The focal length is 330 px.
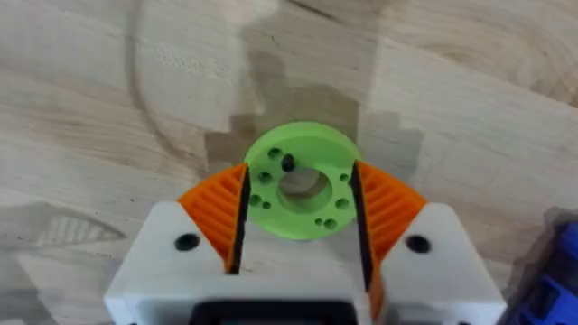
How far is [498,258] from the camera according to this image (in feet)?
0.948

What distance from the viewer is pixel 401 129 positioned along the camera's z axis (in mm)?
226

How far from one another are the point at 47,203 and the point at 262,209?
0.532 ft

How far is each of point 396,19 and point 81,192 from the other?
0.803 feet

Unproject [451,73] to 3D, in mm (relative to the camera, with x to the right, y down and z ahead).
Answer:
(100, -53, 208)

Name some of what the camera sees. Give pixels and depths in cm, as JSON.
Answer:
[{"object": "green disc", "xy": [298, 184], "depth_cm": 24.3}, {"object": "black screw", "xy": [288, 162], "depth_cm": 22.0}]

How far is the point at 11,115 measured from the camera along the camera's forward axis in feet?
0.696

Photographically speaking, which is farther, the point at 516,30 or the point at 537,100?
the point at 537,100

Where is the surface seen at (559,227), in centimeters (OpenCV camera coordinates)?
(22.1, 5.8, 27.3)

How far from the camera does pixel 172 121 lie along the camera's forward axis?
21.8cm

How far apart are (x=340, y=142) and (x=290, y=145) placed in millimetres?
32

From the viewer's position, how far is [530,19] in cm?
19.4

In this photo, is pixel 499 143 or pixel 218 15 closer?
pixel 218 15

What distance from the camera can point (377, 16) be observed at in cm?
19.1

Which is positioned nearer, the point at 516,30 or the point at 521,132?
the point at 516,30

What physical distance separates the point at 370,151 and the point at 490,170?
9.3 centimetres

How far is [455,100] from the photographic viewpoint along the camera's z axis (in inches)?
8.54

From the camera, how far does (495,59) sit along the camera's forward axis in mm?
205
